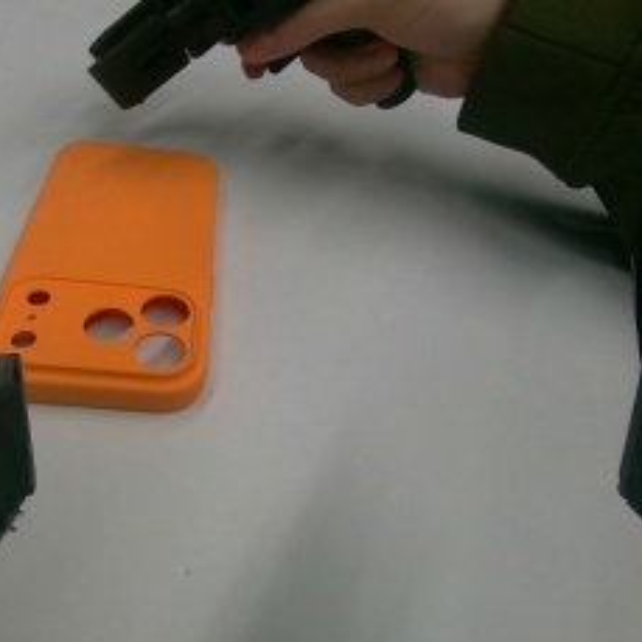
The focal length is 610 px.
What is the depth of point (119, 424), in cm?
19.6
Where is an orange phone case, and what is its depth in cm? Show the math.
Pixel: (99, 306)
Opposite edges: (10, 266), (211, 283)
Apparent span = sqrt((211 - 10)^2 + (283 - 266)^2) = 202 px
Real span ≈ 7.3 cm
Depth = focal length * real span / apparent span = 610 * 7.3 / 202 = 22.0 cm
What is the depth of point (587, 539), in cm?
19.4
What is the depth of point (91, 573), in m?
0.162
